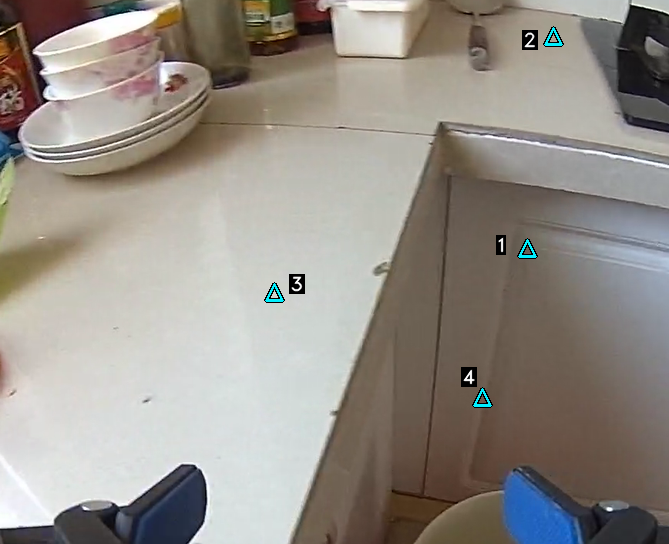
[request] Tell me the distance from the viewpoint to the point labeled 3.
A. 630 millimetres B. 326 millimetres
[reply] B
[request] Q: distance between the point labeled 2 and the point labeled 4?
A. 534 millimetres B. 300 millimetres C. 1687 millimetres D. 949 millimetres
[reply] A
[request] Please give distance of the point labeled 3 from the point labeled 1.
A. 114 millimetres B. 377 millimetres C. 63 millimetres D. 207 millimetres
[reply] B
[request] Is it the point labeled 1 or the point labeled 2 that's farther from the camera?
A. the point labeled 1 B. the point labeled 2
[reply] B
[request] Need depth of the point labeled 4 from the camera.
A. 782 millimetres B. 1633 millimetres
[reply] A
